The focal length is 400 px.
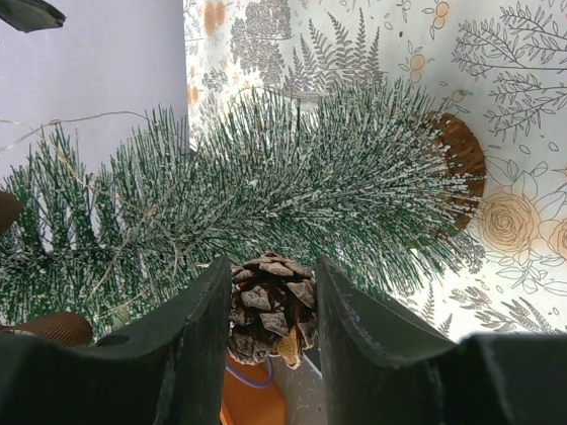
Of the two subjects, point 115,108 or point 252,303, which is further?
point 115,108

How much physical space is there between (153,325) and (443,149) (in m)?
0.187

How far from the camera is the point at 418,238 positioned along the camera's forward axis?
0.236m

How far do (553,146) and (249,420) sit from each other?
49.5 cm

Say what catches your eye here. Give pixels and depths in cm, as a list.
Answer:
- brown pine cone [272, 312]: 13.3 cm
- frosted bristles [282, 190]: 20.2 cm

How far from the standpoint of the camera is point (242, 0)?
0.489m

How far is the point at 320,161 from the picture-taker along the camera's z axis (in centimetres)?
20.7

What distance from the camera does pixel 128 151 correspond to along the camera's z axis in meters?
0.194

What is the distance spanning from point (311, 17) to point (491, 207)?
24.7 cm

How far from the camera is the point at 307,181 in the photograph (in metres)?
0.204

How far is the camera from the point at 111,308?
7.41 inches

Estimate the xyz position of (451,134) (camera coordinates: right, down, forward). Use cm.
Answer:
(10.7, -5.0, 25.5)

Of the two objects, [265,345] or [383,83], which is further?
[383,83]

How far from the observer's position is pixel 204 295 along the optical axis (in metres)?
0.099

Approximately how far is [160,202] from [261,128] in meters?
0.062

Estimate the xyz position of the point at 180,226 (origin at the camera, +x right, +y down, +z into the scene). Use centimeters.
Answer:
(-5.1, 0.7, 19.5)

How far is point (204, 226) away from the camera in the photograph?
198mm

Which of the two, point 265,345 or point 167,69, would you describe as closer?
point 265,345
